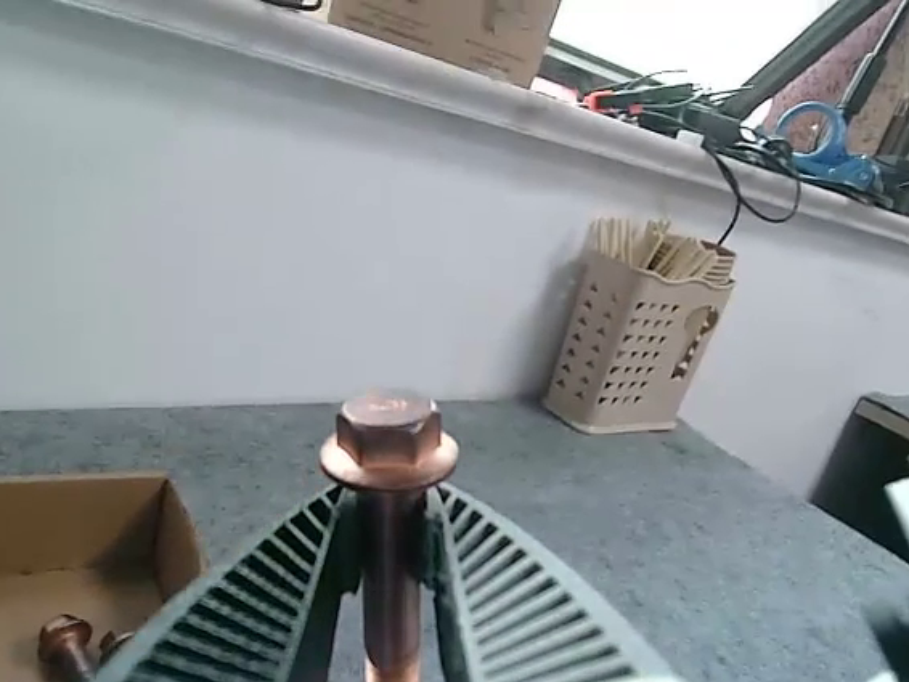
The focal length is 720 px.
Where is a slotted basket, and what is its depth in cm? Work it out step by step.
Location: (639, 329)
Opposite edges: (611, 433), (658, 276)
Size in the image = √((658 - 611)² + (433 - 276)²) = 164 px
Actual size ≈ 15.7 cm
Depth = focal length × actual size / size in the image = 720 × 15.7 / 164 = 68.9 cm
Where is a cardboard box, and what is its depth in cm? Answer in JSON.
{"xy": [5, 554], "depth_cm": 32.3}
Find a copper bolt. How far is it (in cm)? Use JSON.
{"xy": [391, 450], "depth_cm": 11.2}
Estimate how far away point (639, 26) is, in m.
1.21
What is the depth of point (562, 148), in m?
0.62
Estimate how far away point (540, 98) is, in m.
0.57
